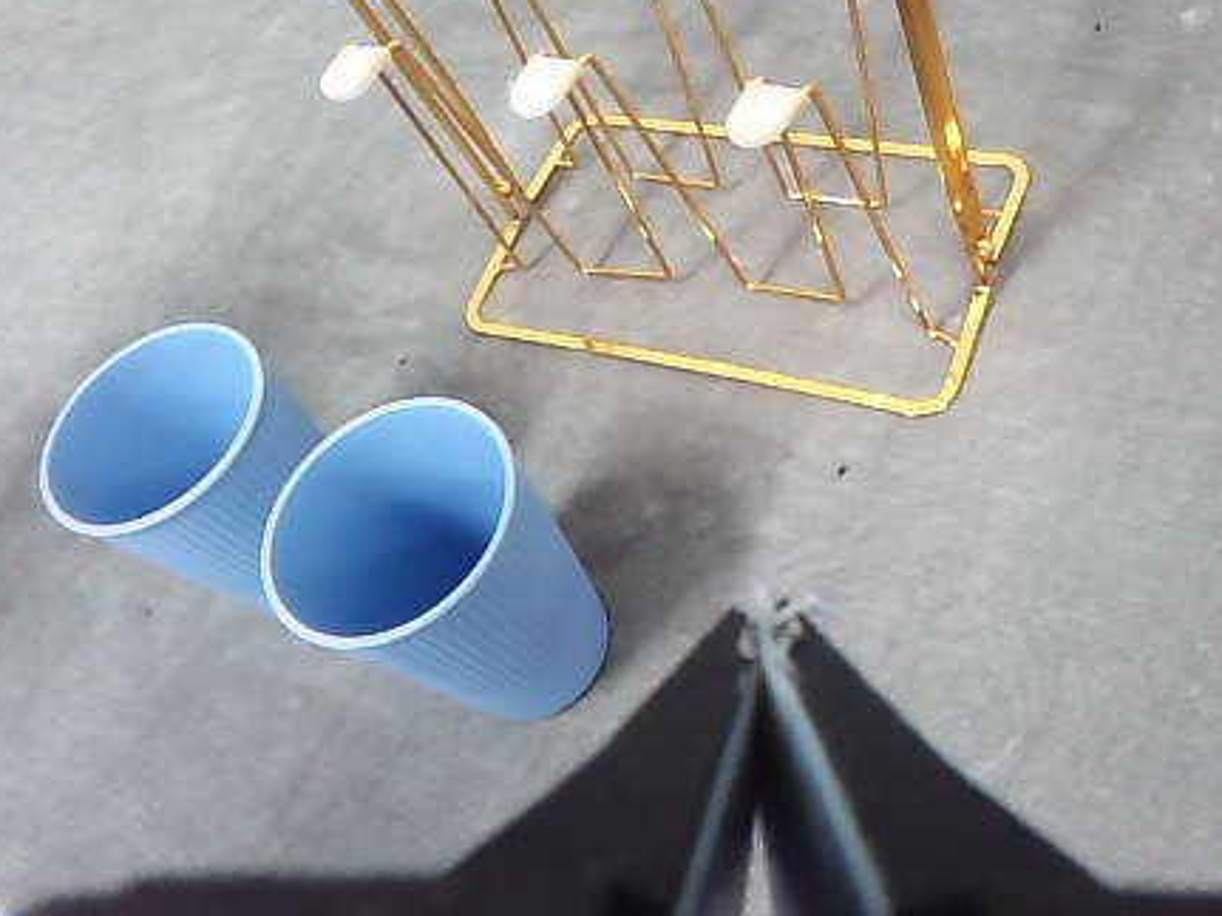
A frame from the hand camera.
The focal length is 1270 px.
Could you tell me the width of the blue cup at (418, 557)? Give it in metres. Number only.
0.077
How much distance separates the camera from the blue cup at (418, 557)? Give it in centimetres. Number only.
45.0
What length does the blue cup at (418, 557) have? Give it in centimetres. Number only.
11.5
